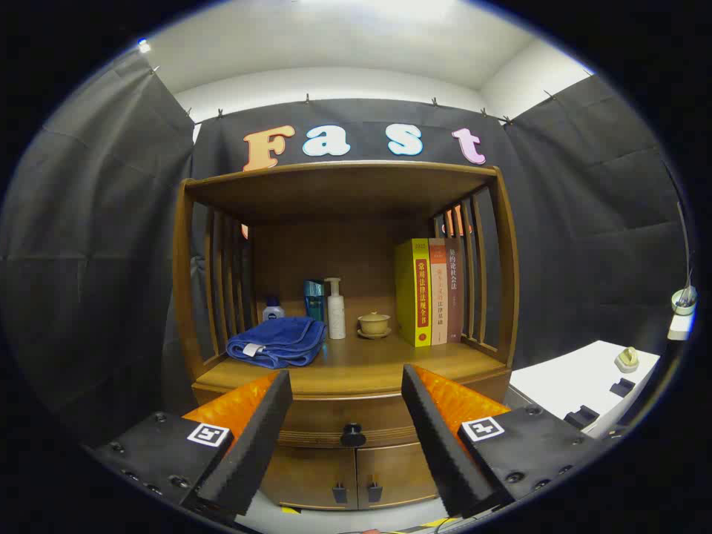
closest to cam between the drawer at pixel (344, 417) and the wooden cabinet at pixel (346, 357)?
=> The drawer, it seems.
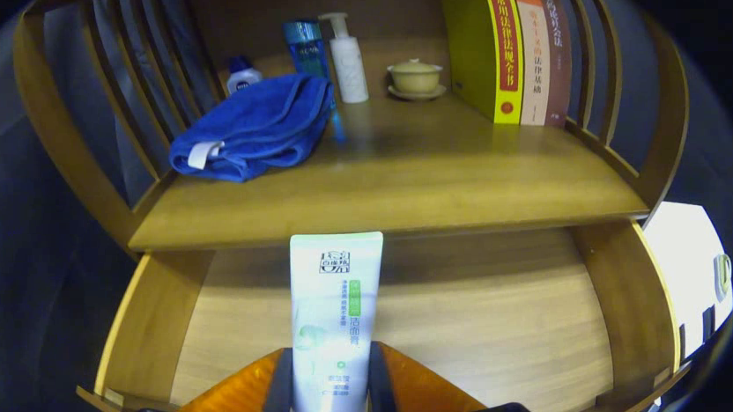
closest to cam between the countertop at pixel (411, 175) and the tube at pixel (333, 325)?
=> The tube, it seems.
